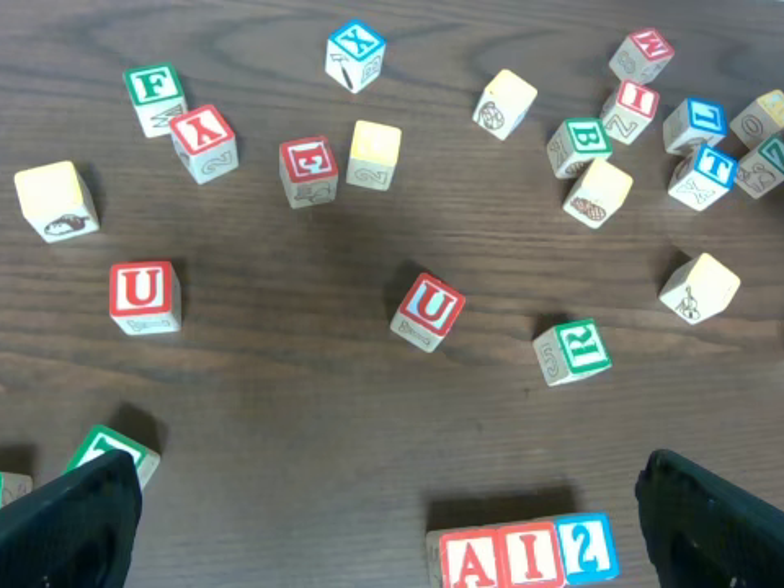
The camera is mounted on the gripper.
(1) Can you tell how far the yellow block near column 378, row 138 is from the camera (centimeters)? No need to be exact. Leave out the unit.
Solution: 34
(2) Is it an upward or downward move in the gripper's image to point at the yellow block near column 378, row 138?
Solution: up
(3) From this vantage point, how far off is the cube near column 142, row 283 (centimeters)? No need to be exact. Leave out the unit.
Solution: 28
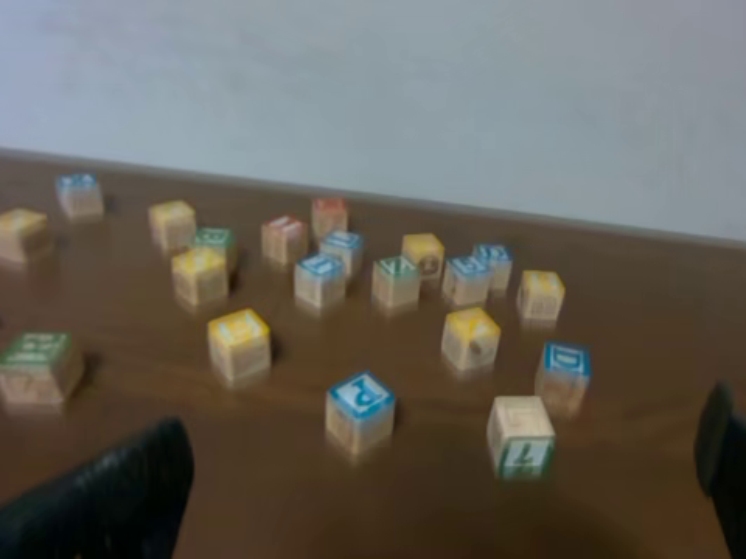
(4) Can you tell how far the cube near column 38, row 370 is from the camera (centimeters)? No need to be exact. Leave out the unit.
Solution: 28
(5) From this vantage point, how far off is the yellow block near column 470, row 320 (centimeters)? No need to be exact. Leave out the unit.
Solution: 37
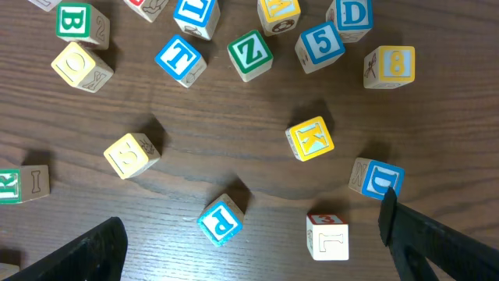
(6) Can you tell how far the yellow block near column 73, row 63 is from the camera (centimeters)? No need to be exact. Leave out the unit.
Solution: 22
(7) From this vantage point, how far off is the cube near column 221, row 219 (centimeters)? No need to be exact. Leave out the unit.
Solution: 21
